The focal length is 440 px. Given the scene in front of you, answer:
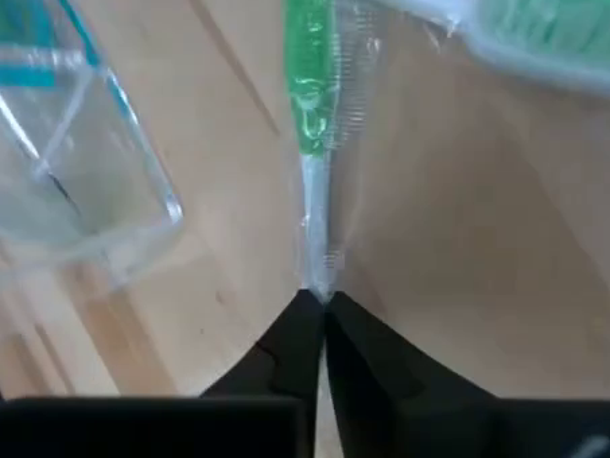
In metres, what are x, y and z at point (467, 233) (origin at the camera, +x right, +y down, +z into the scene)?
(0.034, 0.001, 0.095)

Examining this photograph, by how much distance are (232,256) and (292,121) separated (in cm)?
4.5

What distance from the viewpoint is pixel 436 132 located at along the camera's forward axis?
3.66 inches

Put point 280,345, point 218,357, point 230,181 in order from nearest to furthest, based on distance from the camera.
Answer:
point 280,345 < point 230,181 < point 218,357

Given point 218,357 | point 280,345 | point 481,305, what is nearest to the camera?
point 280,345

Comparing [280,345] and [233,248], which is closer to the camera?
[280,345]

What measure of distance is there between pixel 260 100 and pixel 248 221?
0.033 meters

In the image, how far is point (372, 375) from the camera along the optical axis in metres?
0.067

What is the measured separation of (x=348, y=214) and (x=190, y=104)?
0.057 m

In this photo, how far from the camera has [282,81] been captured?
10.8cm

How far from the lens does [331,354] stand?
0.305ft

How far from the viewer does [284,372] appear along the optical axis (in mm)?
65

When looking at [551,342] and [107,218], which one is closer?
[551,342]

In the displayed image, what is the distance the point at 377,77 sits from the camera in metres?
0.096

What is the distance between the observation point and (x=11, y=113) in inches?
6.73

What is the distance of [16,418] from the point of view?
0.109ft

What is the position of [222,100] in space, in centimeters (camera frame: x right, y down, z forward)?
(-2.2, -3.5, 11.8)

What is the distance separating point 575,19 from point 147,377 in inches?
6.69

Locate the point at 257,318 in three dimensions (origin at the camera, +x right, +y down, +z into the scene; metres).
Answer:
(-0.014, 0.027, 0.131)

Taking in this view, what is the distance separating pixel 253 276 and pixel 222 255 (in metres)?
0.012

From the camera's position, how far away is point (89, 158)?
0.153m

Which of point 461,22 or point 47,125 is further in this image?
point 47,125

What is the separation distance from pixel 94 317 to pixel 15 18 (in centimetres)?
11.8
